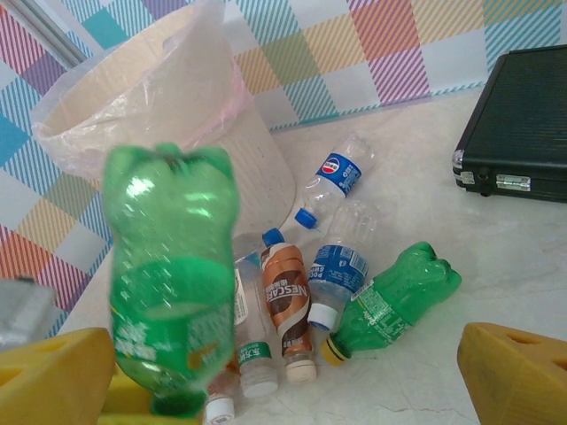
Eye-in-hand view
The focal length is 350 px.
> In this picture, how far from the camera is point (389, 316)?
337 mm
> How far does the camera sit from point (209, 115)?
402 mm
> Tell which is farther away: point (297, 354) or point (296, 151).
point (296, 151)
> What's the distance to point (458, 217) from the camera position?
424 mm
> How far into the scene is point (159, 126), counting from the camera?
370 mm
